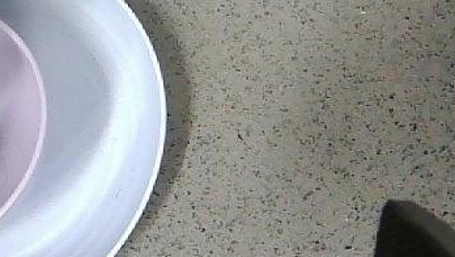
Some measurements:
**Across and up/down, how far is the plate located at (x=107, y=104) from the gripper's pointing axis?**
left: 4.1 centimetres, then down: 7.5 centimetres

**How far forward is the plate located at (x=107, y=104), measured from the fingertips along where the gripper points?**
about 24.3 centimetres

